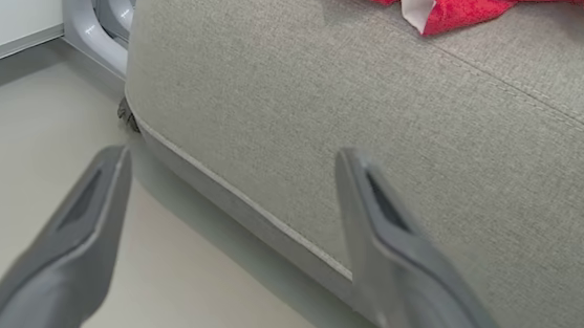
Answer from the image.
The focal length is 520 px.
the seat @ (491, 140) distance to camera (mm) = 356
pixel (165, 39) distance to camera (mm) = 458
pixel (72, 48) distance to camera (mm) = 764
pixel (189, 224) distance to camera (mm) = 601
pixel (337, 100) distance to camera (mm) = 389
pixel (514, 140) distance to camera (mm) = 352
